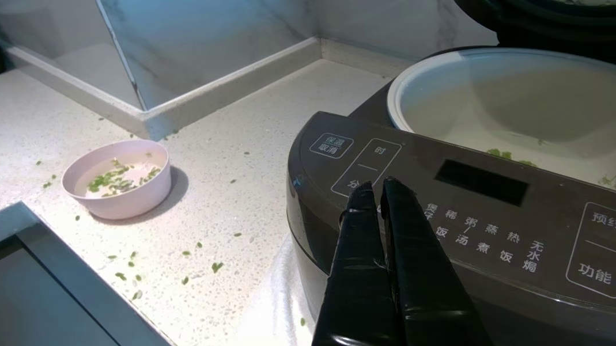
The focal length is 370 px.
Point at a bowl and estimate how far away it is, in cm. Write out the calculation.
Location: (126, 196)
Endpoints: (64, 189), (170, 172)
Size in pixels = √((170 - 64)² + (189 - 172)²) = 107 px
Real size ≈ 11.8 cm
Depth = focal length · real size / size in pixels = 370 · 11.8 / 107 = 40.8 cm
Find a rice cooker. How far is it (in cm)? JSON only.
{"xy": [551, 147], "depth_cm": 36.6}
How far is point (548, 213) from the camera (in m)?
0.16
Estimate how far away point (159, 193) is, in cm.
41.2
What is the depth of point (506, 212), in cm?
15.9
